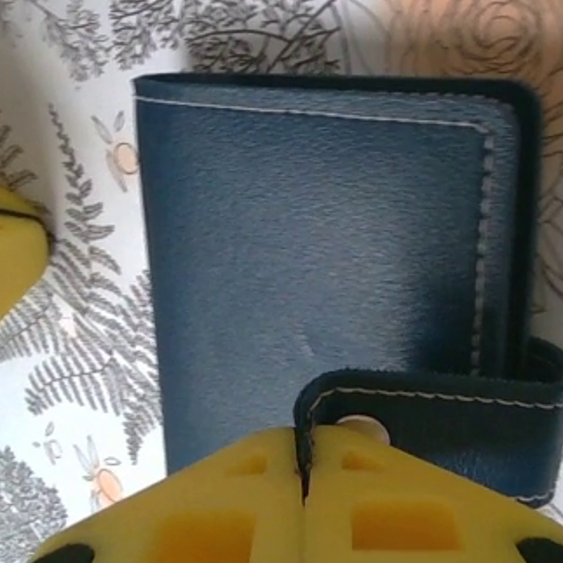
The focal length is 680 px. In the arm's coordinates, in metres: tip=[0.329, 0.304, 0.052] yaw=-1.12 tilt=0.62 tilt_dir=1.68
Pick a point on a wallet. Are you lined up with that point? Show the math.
Wallet: pixel (342, 222)
Where the gripper would land, going straight down: (377, 393)
Error right in the picture ≈ -0.005 m
Error up in the picture ≈ 0.029 m
Picture right, in the arm's axes = (cos(yaw), sin(yaw)) = (cos(-1.12), sin(-1.12)) = (0.436, -0.900)
Picture up, in the arm's axes = (-sin(yaw), cos(yaw)) = (0.900, 0.436)
Move = error right × picture right + error up × picture up = -0.005 × (0.436, -0.900) + 0.029 × (0.900, 0.436) = (0.024, 0.017) m
Goal = tip + move = (0.329, 0.304) + (0.024, 0.017) = (0.353, 0.321) m
Length of the move = √(0.024² + 0.017²) = 0.029 m
Lined up (within 0.02 m)? 0.029 ≥ 0.02, so no
